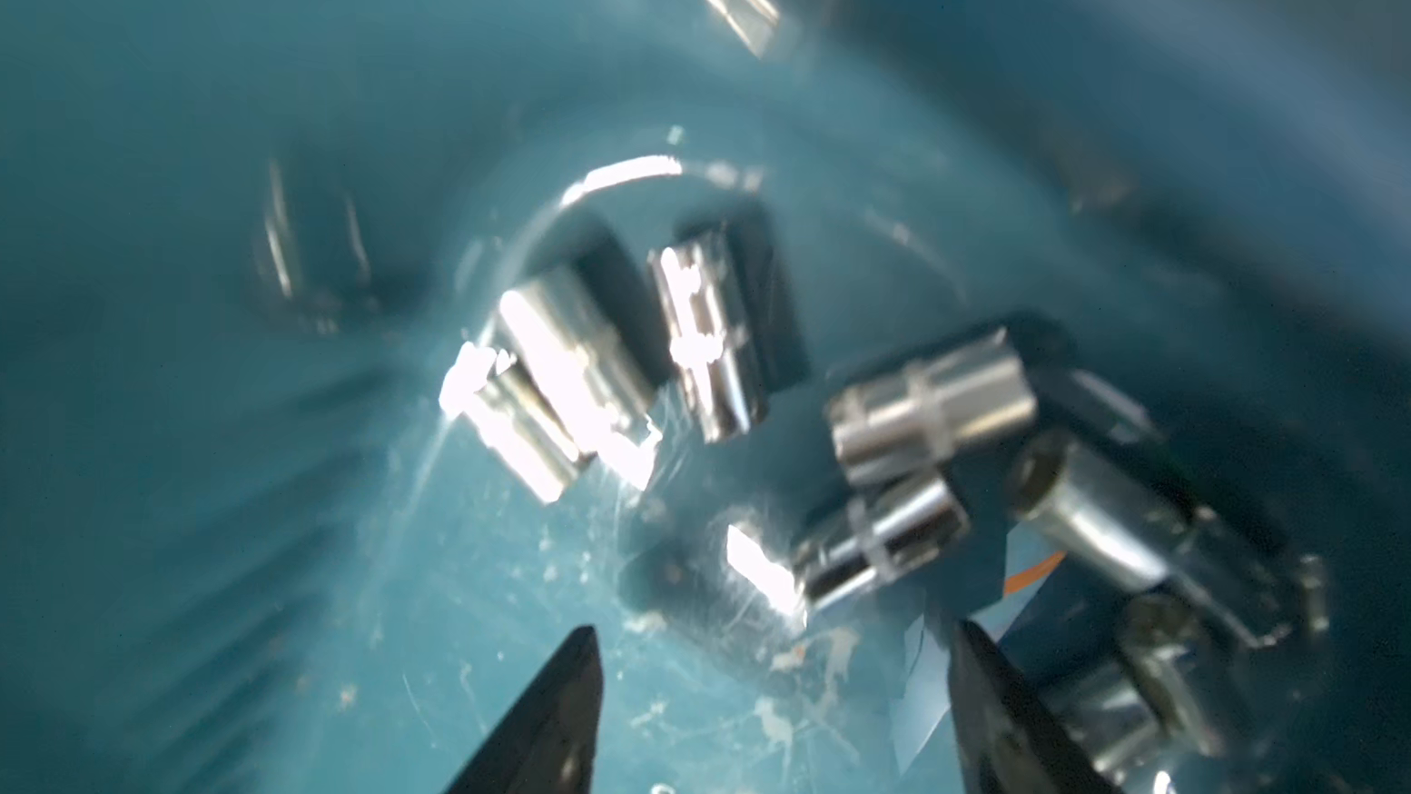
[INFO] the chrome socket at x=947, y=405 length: 3 cm.
